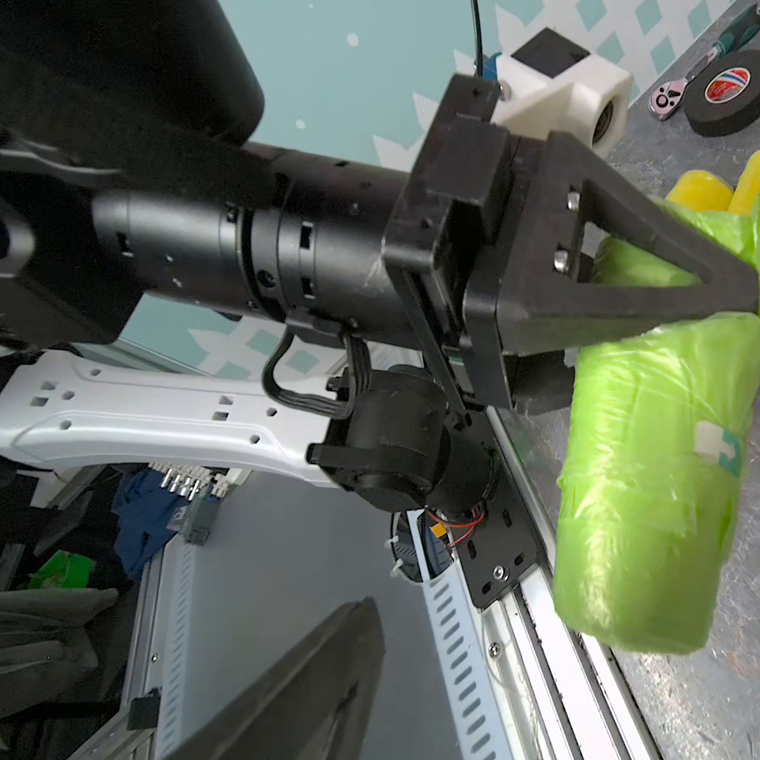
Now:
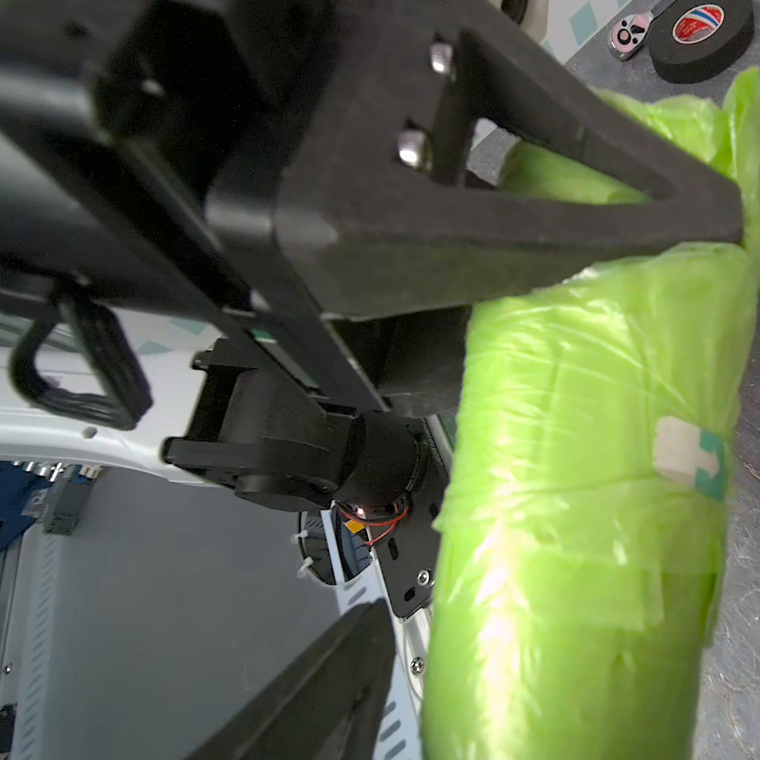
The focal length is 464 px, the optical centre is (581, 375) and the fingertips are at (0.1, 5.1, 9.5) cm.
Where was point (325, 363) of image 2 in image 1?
[488, 378]
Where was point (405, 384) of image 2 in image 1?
[528, 393]
